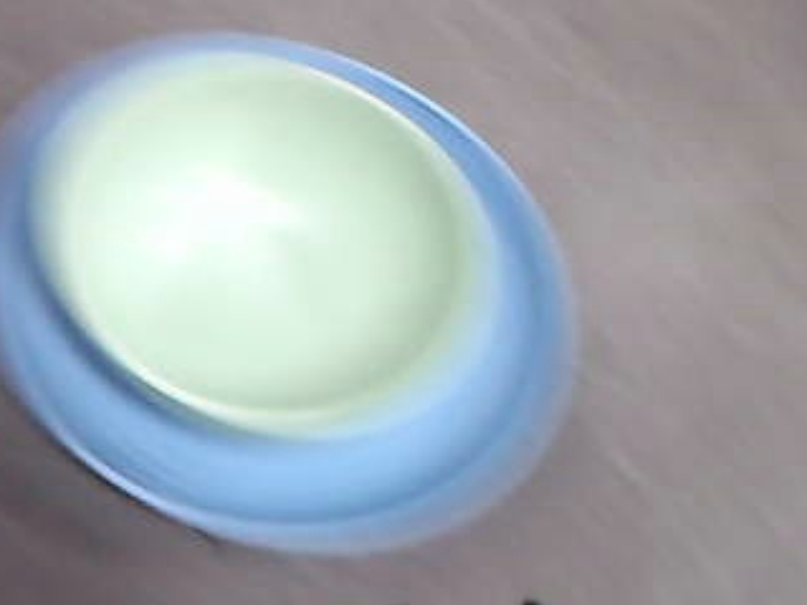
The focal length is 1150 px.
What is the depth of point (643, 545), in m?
0.41
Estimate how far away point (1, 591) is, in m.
0.35
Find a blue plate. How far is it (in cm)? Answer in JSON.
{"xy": [408, 477], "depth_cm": 39.2}
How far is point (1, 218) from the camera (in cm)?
38.4
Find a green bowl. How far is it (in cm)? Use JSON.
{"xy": [256, 236], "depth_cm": 42.1}
